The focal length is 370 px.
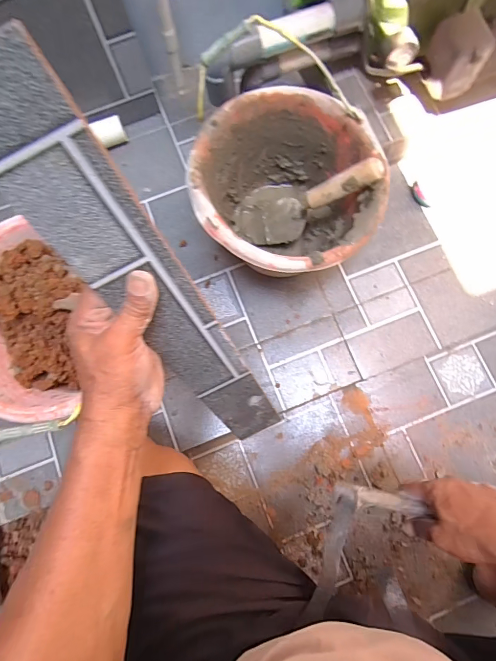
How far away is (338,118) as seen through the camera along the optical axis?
1.860ft

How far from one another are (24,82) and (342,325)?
57.7 cm

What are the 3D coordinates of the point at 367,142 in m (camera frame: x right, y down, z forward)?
(0.174, -0.274, 0.545)

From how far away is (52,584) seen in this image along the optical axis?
0.265 m

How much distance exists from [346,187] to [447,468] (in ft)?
1.774

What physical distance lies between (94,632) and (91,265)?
0.276 m

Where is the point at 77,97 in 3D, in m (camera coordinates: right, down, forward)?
(-0.325, -0.444, 0.710)

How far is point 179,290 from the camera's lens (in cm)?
33.2

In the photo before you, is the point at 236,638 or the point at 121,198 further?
the point at 236,638

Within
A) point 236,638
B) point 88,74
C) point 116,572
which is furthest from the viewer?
point 88,74

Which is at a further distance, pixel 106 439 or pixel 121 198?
pixel 106 439

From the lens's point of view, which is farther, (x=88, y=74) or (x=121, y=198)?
(x=88, y=74)

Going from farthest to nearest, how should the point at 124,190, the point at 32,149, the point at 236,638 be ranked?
the point at 236,638
the point at 124,190
the point at 32,149

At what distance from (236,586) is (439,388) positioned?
0.529 metres

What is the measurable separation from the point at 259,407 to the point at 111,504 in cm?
25.0

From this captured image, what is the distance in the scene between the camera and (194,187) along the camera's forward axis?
535 mm

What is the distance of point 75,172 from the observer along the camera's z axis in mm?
241

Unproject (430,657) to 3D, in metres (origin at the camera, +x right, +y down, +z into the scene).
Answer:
(0.145, 0.259, 0.294)

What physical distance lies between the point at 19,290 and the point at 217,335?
35.2cm

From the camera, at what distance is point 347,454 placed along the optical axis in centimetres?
71.0

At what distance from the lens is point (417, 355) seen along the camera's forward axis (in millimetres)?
663

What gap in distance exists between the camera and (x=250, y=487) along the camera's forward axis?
2.321ft

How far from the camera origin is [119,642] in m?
0.298
